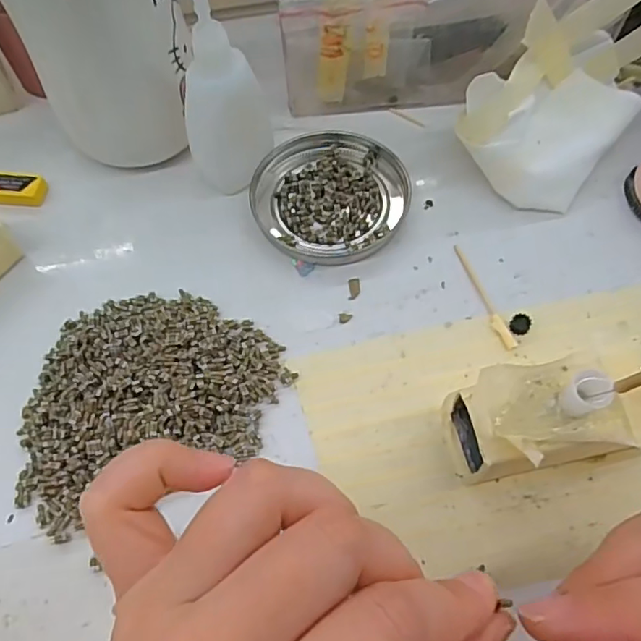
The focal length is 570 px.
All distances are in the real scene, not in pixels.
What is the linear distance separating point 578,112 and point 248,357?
0.671 feet

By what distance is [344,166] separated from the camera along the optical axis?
0.301m

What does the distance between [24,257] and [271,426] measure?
0.505 ft

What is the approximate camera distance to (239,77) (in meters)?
0.257

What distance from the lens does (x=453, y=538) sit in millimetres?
218

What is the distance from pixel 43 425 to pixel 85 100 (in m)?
0.156

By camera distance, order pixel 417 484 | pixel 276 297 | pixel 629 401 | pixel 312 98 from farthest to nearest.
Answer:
pixel 312 98 → pixel 276 297 → pixel 417 484 → pixel 629 401

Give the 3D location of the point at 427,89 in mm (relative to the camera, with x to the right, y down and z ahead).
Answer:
(60, -130, 319)

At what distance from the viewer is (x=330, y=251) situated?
27.9 centimetres

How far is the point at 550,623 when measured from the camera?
0.137m

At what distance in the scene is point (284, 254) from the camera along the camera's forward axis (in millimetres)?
280

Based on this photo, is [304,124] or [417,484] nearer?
[417,484]

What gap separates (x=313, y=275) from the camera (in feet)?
0.902

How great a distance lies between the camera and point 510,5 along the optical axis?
28.2 centimetres

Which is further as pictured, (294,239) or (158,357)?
(294,239)

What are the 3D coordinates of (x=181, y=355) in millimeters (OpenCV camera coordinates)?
(-61, 15, 250)

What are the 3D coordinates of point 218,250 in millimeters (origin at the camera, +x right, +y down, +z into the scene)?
(-51, -35, 284)

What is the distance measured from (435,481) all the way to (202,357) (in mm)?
111

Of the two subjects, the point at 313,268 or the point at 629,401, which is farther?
the point at 313,268

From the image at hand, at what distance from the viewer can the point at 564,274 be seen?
0.271 meters

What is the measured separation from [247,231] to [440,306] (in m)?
0.103

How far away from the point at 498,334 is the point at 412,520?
0.298 ft

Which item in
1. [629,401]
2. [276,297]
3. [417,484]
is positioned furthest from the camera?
[276,297]
